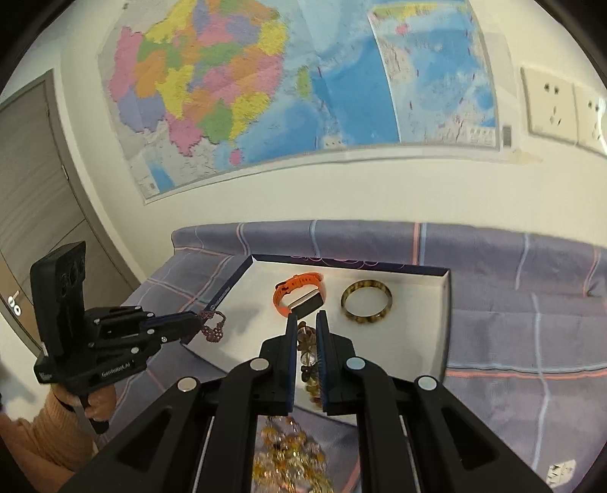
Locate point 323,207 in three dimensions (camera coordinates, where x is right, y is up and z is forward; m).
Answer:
(0.030, 0.087, 0.363)

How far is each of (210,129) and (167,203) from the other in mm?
326

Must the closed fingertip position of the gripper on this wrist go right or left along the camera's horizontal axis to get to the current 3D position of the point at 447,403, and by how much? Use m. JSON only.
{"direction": "right", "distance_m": 0.044}

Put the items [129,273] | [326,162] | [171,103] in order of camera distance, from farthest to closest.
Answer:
[129,273], [171,103], [326,162]

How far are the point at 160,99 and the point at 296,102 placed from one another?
1.120 ft

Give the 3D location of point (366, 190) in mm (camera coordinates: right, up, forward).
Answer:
(88, 102, 311)

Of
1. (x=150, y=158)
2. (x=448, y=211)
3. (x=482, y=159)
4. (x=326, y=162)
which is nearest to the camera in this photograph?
(x=482, y=159)

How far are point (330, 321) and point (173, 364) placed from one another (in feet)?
0.762

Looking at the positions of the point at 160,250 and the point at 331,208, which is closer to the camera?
the point at 331,208

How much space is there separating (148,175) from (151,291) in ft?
1.172

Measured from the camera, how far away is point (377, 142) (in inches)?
10.17

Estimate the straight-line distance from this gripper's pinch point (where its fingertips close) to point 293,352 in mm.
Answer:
42

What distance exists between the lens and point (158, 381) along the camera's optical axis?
9.90 inches

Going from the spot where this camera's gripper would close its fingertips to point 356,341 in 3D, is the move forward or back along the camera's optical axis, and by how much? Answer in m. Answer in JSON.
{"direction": "forward", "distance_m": 0.104}

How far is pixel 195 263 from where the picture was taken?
18.51 inches

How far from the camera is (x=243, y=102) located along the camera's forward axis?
11.52 inches

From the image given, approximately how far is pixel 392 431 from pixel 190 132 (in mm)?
514

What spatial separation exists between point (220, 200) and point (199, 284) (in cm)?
18.6

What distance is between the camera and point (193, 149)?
403 mm

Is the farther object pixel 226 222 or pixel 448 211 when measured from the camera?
pixel 226 222

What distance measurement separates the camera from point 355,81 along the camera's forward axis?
8.46 inches

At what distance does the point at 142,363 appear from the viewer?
137mm

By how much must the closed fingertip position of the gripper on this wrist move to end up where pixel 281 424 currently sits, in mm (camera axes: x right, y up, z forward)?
(-23, -119, 54)

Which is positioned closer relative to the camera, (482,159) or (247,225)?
(482,159)

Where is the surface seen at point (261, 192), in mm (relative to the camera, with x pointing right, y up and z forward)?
(-76, 126, 401)

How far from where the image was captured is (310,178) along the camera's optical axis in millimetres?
339

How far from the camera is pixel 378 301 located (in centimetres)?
26.4
